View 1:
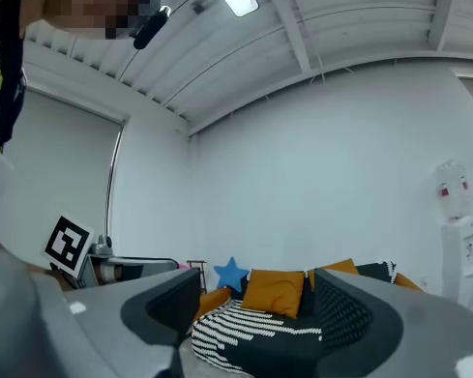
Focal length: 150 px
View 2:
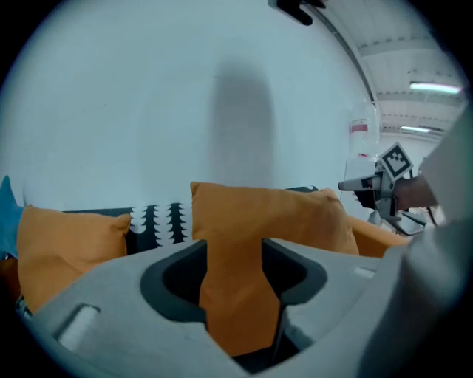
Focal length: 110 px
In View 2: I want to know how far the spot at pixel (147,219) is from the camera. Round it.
approx. 0.2 metres
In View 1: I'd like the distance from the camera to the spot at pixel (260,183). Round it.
approx. 1.6 metres
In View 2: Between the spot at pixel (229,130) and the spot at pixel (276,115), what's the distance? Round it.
approx. 0.2 metres
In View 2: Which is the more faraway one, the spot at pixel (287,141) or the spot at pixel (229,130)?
the spot at pixel (287,141)
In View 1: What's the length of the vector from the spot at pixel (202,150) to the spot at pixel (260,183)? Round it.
approx. 1.2 metres
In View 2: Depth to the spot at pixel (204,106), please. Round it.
approx. 0.3 metres
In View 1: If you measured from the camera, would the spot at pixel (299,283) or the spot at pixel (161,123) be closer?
the spot at pixel (299,283)
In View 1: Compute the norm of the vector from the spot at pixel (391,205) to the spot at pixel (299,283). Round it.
approx. 1.0 metres
